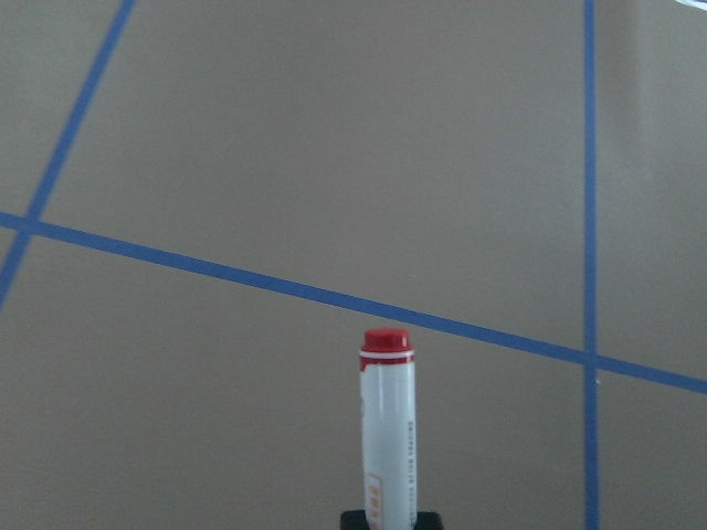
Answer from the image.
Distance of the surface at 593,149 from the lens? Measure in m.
~0.427 metres
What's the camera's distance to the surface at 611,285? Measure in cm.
~39.0 centimetres
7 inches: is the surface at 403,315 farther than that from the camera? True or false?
True
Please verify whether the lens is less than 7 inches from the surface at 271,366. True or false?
False
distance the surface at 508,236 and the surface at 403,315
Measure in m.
~0.105 metres
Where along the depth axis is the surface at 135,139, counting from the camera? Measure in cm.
~36.9 centimetres
